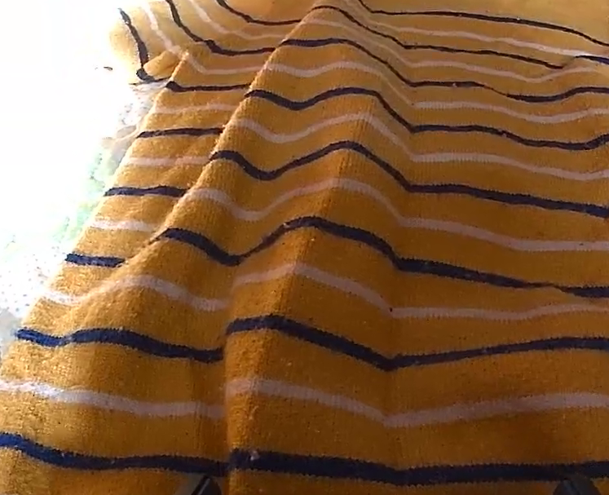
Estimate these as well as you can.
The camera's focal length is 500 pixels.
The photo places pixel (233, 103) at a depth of 24.7 cm.
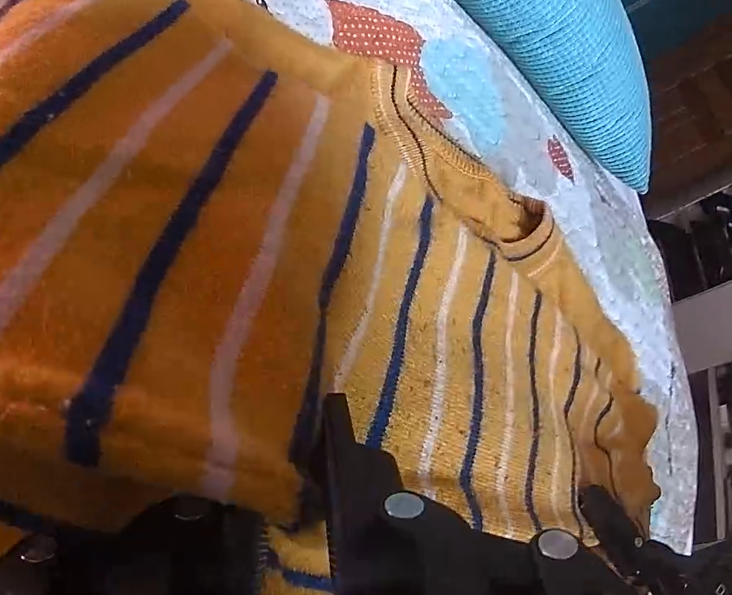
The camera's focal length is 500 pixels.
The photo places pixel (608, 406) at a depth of 26.6 cm.
